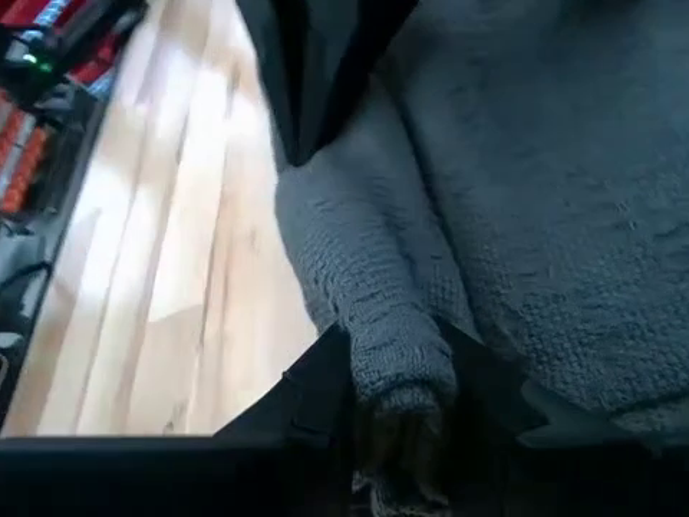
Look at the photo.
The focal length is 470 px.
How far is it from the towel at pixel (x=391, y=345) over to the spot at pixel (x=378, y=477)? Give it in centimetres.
2.3 centimetres
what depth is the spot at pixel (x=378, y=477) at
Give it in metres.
0.079 metres
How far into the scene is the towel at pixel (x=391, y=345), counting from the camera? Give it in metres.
0.079 metres
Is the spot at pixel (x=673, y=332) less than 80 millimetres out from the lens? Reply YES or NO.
NO
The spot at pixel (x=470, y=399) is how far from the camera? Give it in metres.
0.072 metres
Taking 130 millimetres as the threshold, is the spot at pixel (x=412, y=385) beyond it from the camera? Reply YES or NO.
NO
